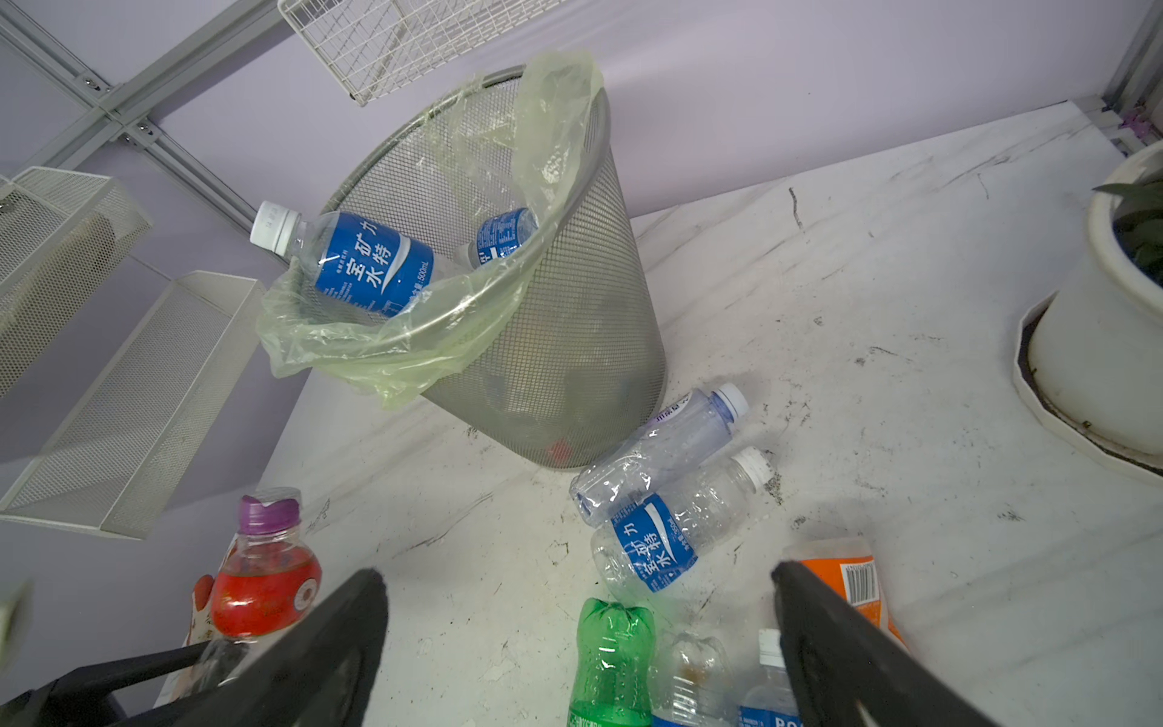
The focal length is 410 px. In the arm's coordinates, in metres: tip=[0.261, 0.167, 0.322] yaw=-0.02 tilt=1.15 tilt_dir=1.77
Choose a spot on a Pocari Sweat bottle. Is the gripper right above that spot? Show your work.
Pocari Sweat bottle: pixel (365, 263)
Spot straight below the gripper: (739, 645)
Gap right in the image ≈ -0.175 m
Gap up in the image ≈ 0.209 m
Image right, in the arm's axes = (cos(yaw), sin(yaw)) = (cos(-0.02), sin(-0.02)) = (1.000, -0.020)
Image up, in the arm's axes = (-sin(yaw), cos(yaw)) = (0.020, 1.000)
Move = gap right · image right + gap up · image up = -0.175 · (1.000, -0.020) + 0.209 · (0.020, 1.000) = (-0.171, 0.212) m
Target = tip + move = (0.261, 0.167) + (-0.171, 0.212) = (0.090, 0.379) m
Distance to move = √((-0.171)² + 0.212²) = 0.272 m
Lined up (within 0.02 m)? 0.272 ≥ 0.02, so no
